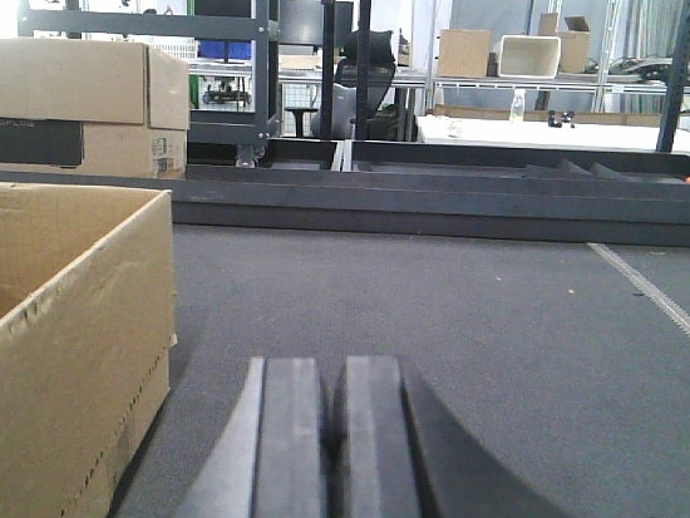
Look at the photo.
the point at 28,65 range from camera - 98.9 cm.
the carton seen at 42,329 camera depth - 30.9 cm.
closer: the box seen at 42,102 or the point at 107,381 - The point at 107,381.
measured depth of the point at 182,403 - 57.0 cm.
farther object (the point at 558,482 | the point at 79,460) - The point at 558,482.
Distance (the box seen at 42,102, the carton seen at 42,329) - 85.0 cm.
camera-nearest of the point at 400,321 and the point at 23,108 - The point at 400,321.
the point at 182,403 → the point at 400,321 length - 28.2 cm.
